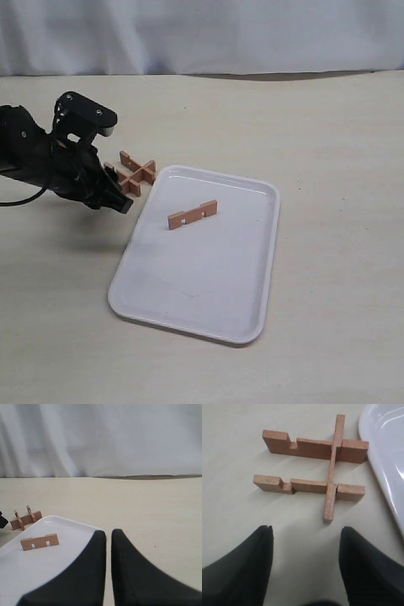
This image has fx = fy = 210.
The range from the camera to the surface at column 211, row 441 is eighteen centimetres.
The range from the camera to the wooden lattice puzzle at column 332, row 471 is fourteen centimetres.
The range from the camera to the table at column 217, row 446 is eighteen centimetres.
